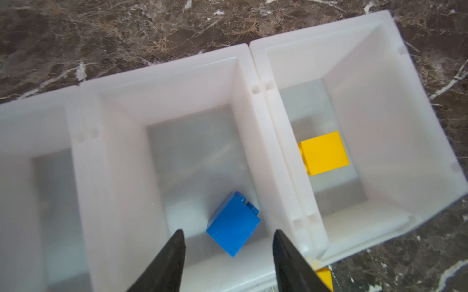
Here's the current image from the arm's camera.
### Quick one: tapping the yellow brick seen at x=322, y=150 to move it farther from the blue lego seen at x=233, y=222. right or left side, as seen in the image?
left

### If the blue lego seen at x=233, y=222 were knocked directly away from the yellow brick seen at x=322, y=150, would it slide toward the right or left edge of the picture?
left

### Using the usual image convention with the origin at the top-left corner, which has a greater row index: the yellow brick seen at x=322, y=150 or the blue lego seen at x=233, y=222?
the blue lego

